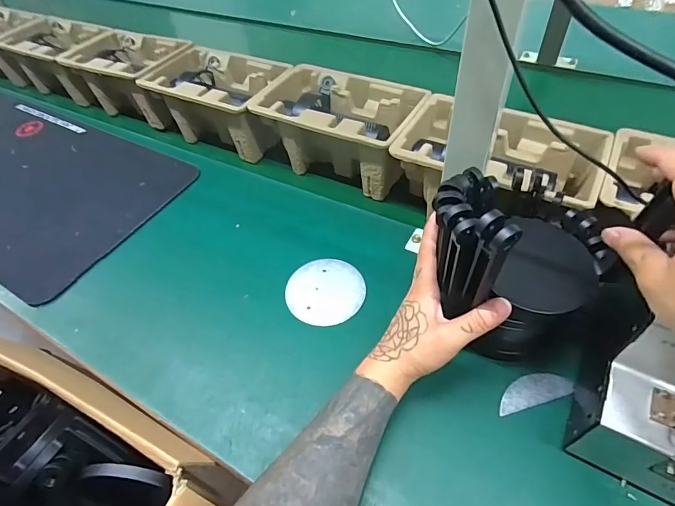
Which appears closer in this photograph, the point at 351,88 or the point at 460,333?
the point at 460,333

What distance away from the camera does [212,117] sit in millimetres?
657

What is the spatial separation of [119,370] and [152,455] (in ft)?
0.461

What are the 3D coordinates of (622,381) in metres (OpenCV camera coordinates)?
(0.220, 0.100, 0.321)

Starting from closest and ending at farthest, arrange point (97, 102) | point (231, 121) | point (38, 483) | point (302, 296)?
point (38, 483), point (302, 296), point (231, 121), point (97, 102)

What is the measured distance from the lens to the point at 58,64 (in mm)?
747

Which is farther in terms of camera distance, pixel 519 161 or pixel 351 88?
pixel 351 88

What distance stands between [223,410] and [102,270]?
263mm

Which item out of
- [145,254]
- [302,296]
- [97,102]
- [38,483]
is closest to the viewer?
[38,483]

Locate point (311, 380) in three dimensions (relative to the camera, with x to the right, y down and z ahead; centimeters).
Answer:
(-2.7, 12.9, 41.4)

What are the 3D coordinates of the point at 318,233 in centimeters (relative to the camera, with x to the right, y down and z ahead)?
(-2.6, -2.6, 55.2)

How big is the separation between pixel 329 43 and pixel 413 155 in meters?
1.966

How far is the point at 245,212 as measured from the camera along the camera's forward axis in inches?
22.88

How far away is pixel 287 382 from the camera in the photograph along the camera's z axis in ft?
1.368

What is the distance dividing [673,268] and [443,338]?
0.523 ft

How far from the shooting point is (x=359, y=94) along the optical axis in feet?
2.025

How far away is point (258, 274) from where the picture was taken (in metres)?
0.508

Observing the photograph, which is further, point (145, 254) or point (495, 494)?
point (145, 254)

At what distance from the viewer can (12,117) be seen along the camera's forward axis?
912 mm

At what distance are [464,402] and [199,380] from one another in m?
0.271

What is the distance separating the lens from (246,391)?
1.372 ft

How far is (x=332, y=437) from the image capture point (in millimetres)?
326

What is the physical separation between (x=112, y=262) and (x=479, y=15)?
50.1 centimetres
